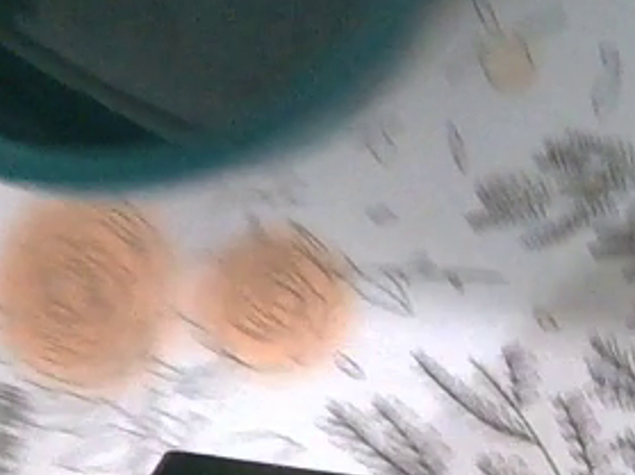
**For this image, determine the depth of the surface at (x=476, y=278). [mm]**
170

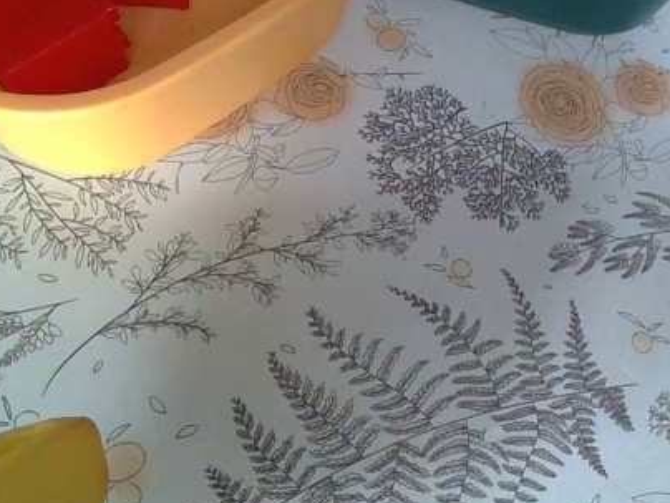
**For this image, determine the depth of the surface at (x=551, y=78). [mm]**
266

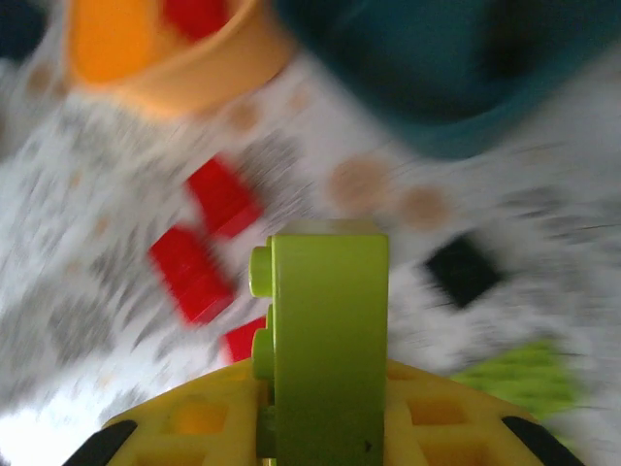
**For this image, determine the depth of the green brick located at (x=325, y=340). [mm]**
65

